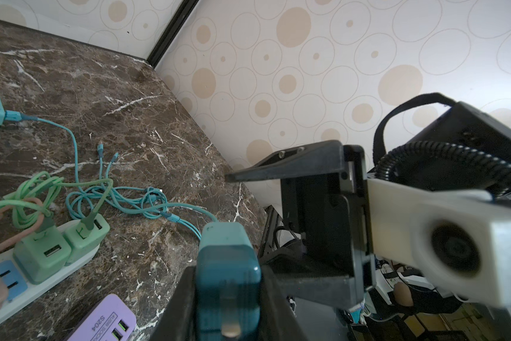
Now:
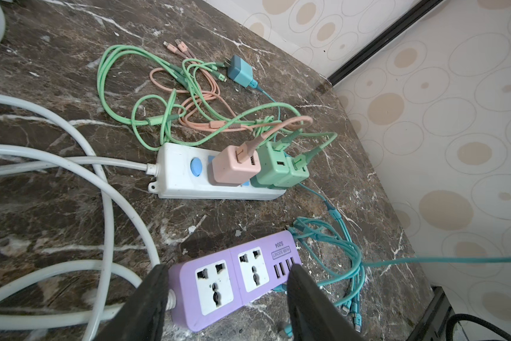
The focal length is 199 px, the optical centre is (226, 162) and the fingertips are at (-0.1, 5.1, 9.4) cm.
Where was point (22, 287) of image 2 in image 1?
out of view
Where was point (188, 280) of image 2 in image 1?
out of view
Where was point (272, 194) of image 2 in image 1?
[80, 264]
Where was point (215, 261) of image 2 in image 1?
out of view
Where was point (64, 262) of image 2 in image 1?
out of view
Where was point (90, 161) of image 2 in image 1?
out of view
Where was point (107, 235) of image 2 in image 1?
out of view
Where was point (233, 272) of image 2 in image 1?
out of view
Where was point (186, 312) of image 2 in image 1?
out of view
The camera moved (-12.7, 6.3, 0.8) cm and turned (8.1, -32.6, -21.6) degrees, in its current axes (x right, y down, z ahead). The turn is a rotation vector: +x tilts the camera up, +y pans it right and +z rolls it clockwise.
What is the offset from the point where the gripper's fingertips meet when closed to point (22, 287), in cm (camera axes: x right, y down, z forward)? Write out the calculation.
Match in image 1: out of view, so can't triangulate
Estimated depth ≈ 13.1 cm
Right of the camera ≈ -13.4 cm
Down from the camera ≈ 7.7 cm
From the fingertips = (right, down, depth) - fingertips = (-13.4, 7.7, 13.1) - (-0.1, 5.1, 9.4) = (-13.3, 2.6, 3.7) cm
Between the fingers? no
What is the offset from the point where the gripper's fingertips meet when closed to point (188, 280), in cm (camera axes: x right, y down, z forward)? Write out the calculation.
Match in image 1: out of view, so can't triangulate
Estimated depth ≈ 16.8 cm
Right of the camera ≈ -3.2 cm
Down from the camera ≈ 9.2 cm
From the fingertips = (right, down, depth) - fingertips = (-3.2, 9.2, 16.8) - (-0.1, 5.1, 9.4) = (-3.1, 4.1, 7.4) cm
Between the fingers? no
